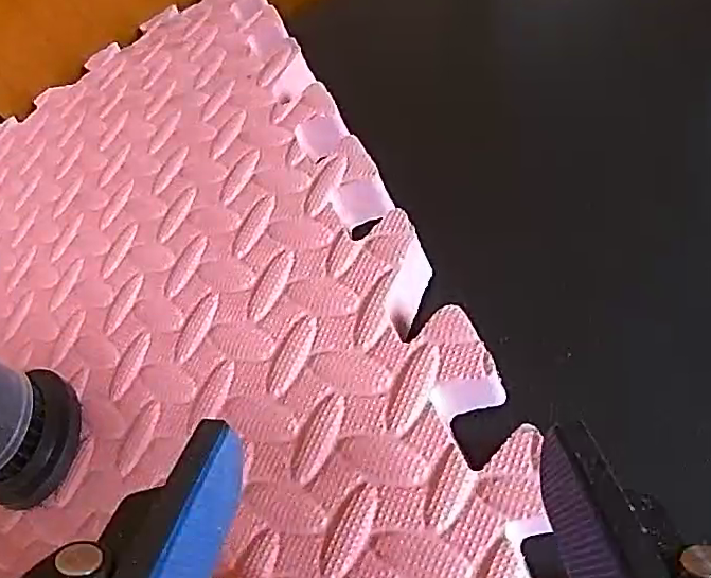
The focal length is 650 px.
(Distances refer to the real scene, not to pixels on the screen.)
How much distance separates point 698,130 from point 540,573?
0.593 ft

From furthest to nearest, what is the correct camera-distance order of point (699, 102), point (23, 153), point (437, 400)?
point (23, 153) > point (699, 102) > point (437, 400)

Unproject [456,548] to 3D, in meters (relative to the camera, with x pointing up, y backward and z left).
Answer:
(-0.068, -0.159, -0.025)

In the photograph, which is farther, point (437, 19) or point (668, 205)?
point (437, 19)

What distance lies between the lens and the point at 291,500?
183 mm

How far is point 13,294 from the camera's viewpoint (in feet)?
0.950

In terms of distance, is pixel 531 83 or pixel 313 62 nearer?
pixel 531 83

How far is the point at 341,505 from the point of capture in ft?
0.582

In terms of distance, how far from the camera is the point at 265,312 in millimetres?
225

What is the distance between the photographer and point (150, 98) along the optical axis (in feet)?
1.098

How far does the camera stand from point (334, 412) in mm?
194

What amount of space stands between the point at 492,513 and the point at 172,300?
0.146m

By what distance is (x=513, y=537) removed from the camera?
0.155 metres

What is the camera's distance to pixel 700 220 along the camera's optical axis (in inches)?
8.18

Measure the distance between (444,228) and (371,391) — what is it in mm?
67

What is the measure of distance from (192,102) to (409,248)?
6.38 inches

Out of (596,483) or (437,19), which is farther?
(437,19)

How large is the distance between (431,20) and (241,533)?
25.9 centimetres

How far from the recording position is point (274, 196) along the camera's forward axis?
255 millimetres

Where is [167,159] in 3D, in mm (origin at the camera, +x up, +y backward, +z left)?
(60, -296, 89)

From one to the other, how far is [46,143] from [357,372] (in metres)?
0.272

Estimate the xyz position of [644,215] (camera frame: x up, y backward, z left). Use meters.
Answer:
(0.025, -0.214, -0.102)

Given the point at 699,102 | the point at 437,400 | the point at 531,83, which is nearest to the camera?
the point at 437,400
